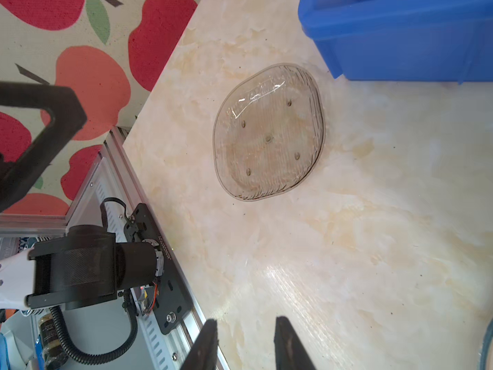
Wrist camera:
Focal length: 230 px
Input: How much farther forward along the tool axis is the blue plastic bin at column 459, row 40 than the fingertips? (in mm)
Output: 117 millimeters
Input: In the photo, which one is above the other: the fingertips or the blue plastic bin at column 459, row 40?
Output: the blue plastic bin at column 459, row 40
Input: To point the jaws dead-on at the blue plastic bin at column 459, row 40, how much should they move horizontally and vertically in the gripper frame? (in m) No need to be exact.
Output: right: 0.14 meters, up: 0.11 meters
